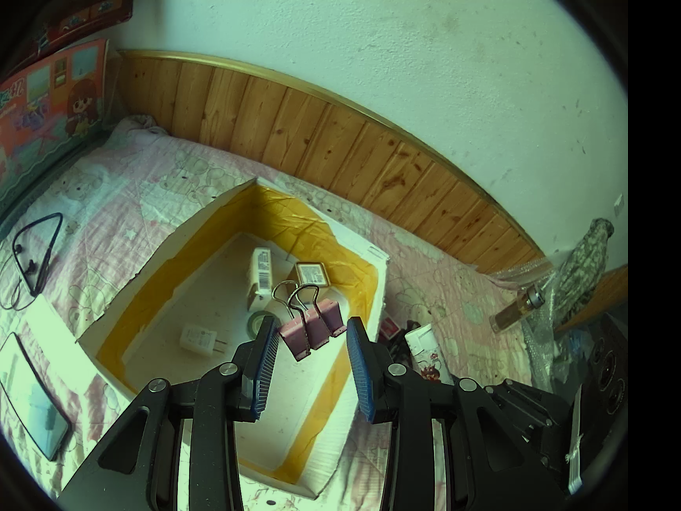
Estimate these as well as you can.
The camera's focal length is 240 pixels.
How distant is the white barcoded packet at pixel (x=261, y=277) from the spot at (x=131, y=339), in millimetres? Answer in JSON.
{"estimate_mm": 182}
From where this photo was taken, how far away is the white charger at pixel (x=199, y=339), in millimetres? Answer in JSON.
{"estimate_mm": 253}
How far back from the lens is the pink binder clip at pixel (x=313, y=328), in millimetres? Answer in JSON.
{"estimate_mm": 126}
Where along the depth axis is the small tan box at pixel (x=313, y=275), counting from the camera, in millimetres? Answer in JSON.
{"estimate_mm": 344}
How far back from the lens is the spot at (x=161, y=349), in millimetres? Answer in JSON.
{"estimate_mm": 242}
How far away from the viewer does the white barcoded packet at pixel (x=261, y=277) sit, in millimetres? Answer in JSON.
{"estimate_mm": 304}
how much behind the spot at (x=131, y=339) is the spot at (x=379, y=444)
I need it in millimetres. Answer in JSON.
{"estimate_mm": 56}
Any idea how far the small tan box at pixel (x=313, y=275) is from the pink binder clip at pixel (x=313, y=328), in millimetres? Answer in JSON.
{"estimate_mm": 218}
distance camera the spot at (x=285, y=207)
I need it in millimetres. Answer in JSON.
{"estimate_mm": 339}
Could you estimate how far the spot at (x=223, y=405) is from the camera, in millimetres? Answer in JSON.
{"estimate_mm": 60}
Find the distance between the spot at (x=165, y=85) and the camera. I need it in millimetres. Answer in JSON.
{"estimate_mm": 399}
